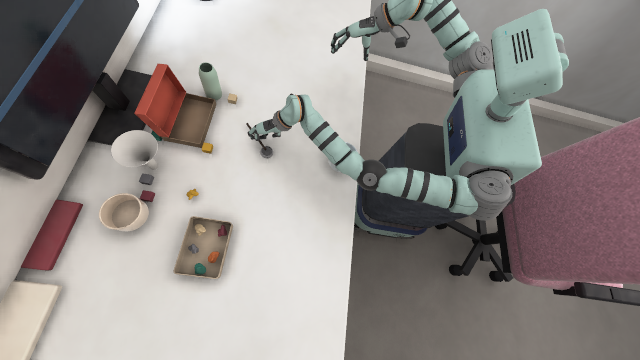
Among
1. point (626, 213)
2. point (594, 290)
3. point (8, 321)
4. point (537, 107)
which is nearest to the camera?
point (8, 321)

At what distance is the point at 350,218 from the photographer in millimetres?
859

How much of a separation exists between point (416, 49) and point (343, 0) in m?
0.988

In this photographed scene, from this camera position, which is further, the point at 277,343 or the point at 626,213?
the point at 626,213

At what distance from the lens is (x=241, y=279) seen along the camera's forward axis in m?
0.731

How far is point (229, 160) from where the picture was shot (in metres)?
0.841

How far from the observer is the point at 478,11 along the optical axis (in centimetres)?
164.0

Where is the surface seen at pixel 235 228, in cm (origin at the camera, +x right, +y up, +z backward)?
(-26.2, -15.0, -77.4)

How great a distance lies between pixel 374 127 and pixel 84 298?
5.848 feet

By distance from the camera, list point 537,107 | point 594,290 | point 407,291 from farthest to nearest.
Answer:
point 537,107 → point 407,291 → point 594,290

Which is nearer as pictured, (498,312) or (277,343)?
(277,343)

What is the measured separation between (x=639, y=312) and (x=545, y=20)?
2.672 m

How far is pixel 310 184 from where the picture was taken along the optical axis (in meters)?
0.871

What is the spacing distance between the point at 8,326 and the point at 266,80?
0.977m

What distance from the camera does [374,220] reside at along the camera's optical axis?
1.405 meters

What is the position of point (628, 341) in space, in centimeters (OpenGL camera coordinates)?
(216.0, -113.1, -175.0)

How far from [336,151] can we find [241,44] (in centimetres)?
66.4

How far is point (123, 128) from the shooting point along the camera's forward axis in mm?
791

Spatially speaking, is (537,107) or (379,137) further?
(537,107)

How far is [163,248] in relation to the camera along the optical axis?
0.717 metres

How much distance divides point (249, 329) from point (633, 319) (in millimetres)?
2784

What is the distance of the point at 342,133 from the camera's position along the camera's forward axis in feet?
3.170

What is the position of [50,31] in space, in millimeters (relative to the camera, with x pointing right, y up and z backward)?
(-579, 319, -537)
